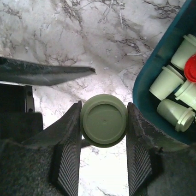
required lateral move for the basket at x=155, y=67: right
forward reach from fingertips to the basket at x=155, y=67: 88 millimetres
